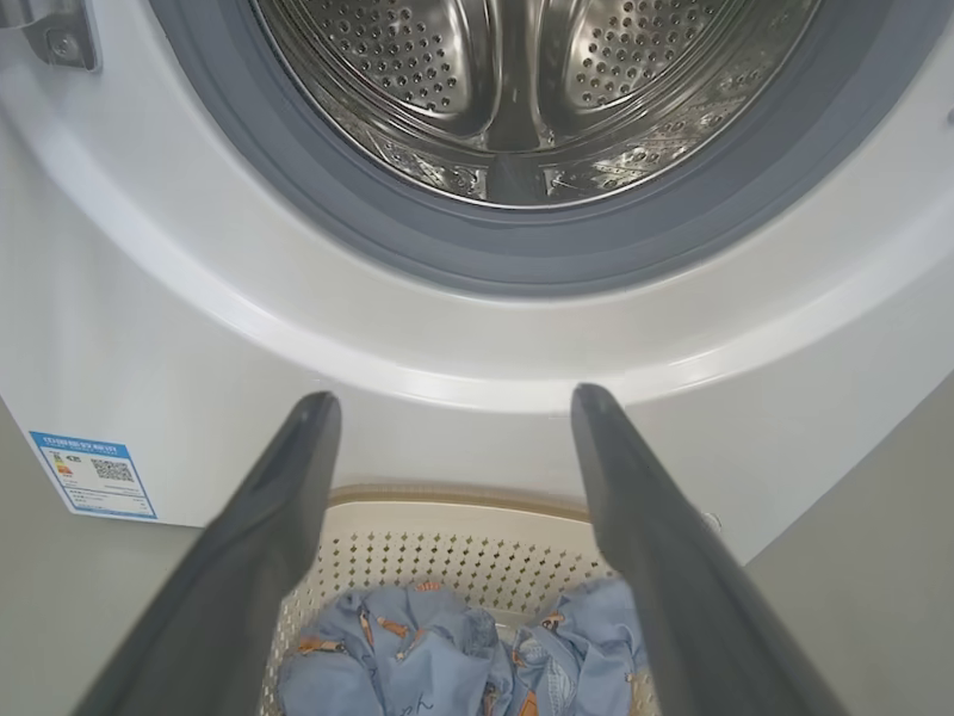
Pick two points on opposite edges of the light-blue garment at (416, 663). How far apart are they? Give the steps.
Real size ≈ 14.8 cm
Opposite edges: (283, 663), (509, 663)
Size in the image = 509 − 283 = 226 px
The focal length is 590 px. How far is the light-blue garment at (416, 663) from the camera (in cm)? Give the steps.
Distance from the camera = focal length × real size / size in the image = 590 × 14.8 / 226 = 38.6 cm
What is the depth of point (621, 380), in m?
0.361
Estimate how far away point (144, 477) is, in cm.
41.6
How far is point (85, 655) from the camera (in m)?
0.405
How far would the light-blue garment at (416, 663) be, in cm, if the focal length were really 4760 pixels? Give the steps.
Distance from the camera = focal length × real size / size in the image = 4760 × 14.8 / 226 = 311.7 cm
